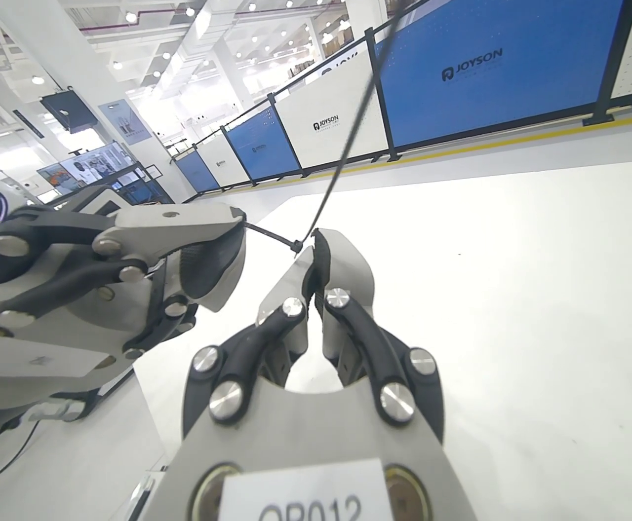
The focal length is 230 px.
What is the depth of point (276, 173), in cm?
338.5
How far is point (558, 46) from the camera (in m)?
1.348
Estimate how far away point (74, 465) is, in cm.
112.3
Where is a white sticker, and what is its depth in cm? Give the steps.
Pixel: (349, 491)
Edge pixels: (222, 489), (386, 489)
Size in pixels = 386 - 222 = 164 px
Actual size ~ 3.3 cm
Distance = focal length * actual size / size in pixels = 230 * 3.3 / 164 = 4.6 cm
